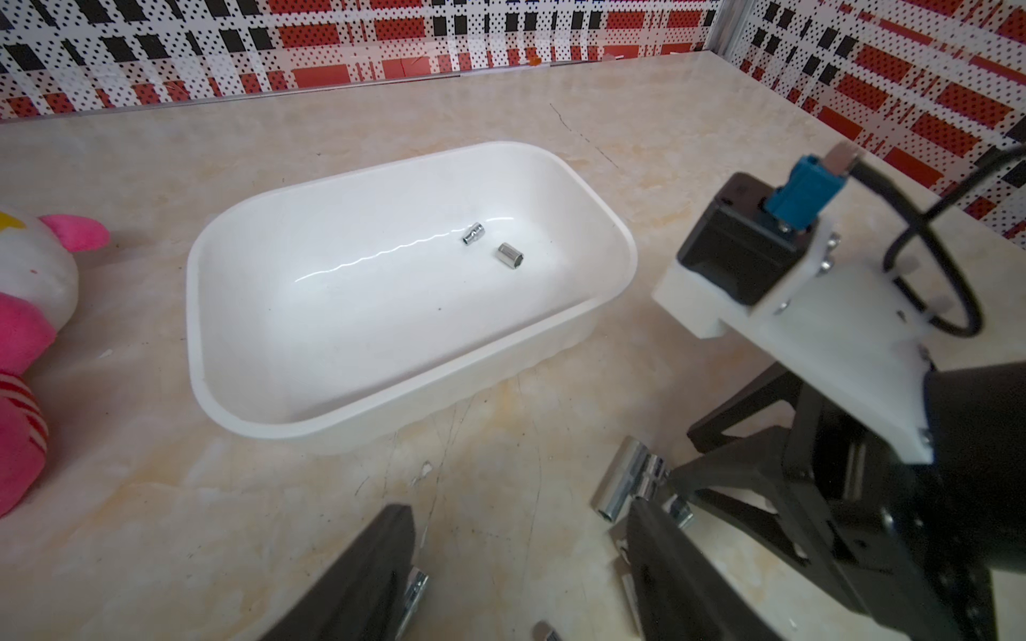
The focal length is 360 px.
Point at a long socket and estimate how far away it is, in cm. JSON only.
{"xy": [621, 478], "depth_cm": 20.9}
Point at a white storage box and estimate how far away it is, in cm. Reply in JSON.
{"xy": [210, 345], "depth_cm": 17.3}
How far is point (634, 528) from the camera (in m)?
0.091
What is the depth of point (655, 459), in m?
0.214
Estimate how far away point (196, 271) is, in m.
0.191
